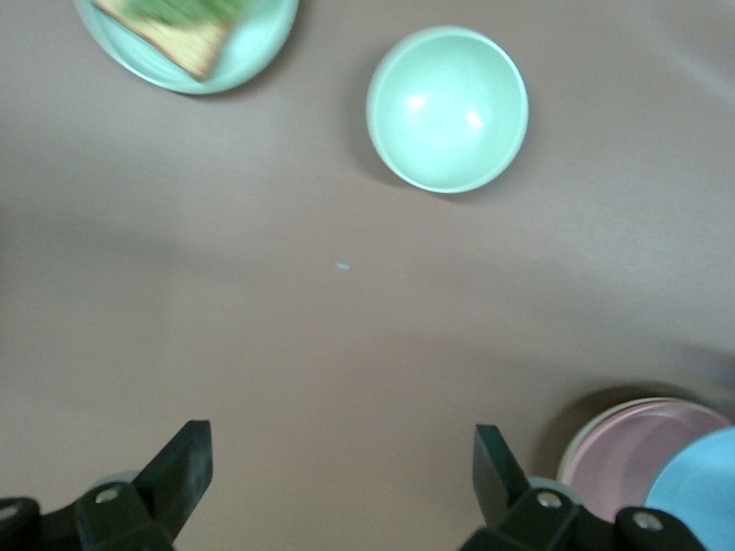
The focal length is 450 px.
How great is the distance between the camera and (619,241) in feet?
1.473

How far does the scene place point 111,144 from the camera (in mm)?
442

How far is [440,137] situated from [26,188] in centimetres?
42.2

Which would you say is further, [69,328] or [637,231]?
[69,328]

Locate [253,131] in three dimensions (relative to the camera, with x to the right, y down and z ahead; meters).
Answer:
(-0.116, -0.147, 0.437)

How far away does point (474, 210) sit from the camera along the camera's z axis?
44.6cm

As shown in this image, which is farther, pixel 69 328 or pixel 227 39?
pixel 69 328

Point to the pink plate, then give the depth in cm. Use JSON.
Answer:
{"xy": [637, 460], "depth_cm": 47.6}

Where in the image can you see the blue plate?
[703, 495]

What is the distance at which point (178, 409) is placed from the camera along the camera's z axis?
492 mm

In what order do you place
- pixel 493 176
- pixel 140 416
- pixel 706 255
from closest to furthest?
pixel 493 176, pixel 706 255, pixel 140 416

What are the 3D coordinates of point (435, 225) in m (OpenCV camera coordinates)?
(0.065, -0.055, 0.450)

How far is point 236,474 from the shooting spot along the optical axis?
0.505m

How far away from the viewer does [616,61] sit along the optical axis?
16.47 inches

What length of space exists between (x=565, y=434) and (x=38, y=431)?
1.943ft

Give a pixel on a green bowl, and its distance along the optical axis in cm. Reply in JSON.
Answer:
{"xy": [448, 109], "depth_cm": 41.8}

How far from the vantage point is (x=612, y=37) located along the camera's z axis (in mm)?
415

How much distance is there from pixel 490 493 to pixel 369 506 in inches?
17.00

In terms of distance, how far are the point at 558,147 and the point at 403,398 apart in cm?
30.3

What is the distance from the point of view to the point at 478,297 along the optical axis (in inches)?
18.22
